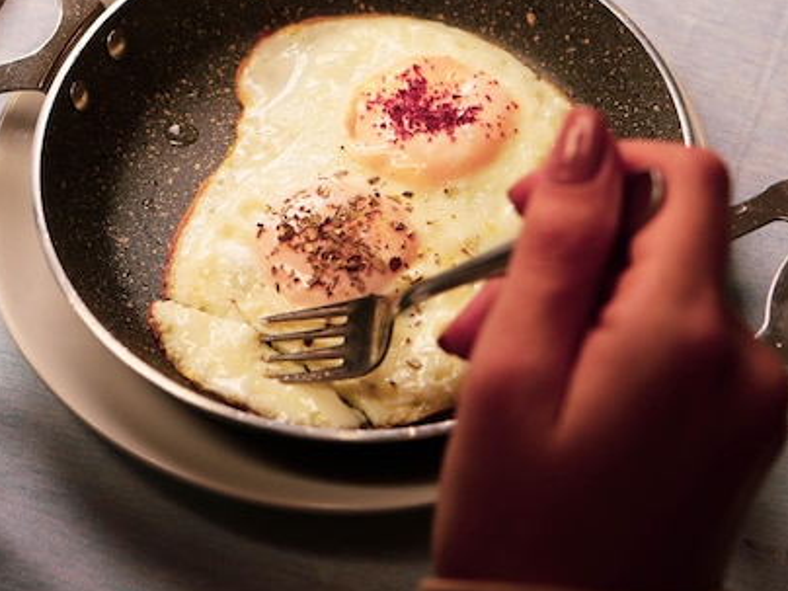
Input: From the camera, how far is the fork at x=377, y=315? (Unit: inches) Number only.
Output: 14.7
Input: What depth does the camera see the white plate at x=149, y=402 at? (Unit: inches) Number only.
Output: 14.2
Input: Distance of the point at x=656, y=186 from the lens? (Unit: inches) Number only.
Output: 11.2
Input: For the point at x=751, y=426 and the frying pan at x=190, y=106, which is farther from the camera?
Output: frying pan at x=190, y=106
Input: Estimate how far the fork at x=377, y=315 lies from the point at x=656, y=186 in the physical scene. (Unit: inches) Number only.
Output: 4.4
